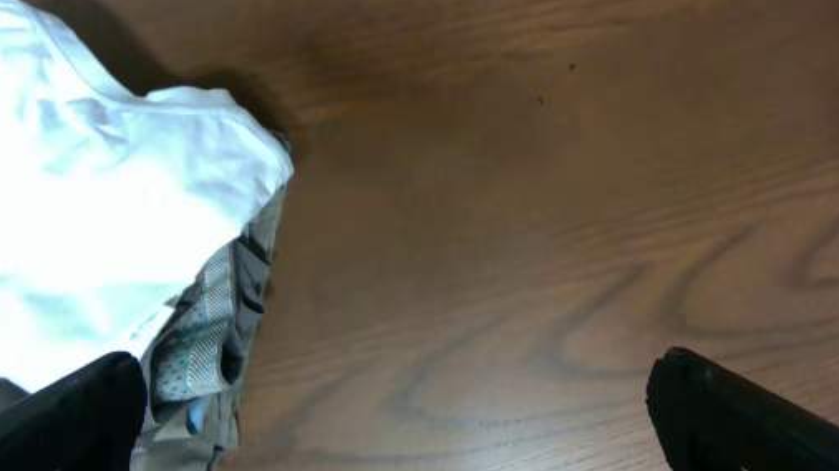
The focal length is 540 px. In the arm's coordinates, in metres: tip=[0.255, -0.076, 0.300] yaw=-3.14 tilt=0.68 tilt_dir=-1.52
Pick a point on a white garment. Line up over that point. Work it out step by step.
White garment: pixel (60, 189)
Where the gripper would land: (414, 325)
Offset right in the picture: about -0.206 m
Offset up in the picture: about 0.077 m
Picture right, in the arm's axes = (cos(yaw), sin(yaw)) = (cos(-3.14), sin(-3.14)) = (-1.000, -0.002)
Picture up, in the arm's axes = (-sin(yaw), cos(yaw)) = (0.002, -1.000)
Move = offset right * picture right + offset up * picture up = -0.206 * (-1.000, -0.002) + 0.077 * (0.002, -1.000) = (0.206, -0.077) m
Goal = tip + move = (0.255, -0.076) + (0.206, -0.077) = (0.461, -0.153) m
Distance to move = sqrt(0.206^2 + (-0.077)^2) = 0.220 m
Lined up before moving (within 0.02 m)? 0.220 >= 0.02, so no
